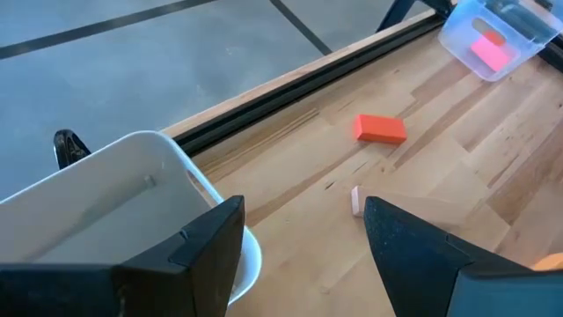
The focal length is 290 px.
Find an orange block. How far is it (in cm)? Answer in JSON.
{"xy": [378, 129], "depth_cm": 35.0}
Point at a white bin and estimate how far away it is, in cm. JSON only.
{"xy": [124, 194], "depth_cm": 25.5}
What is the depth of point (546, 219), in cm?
35.3
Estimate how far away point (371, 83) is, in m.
0.406
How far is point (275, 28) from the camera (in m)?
1.710
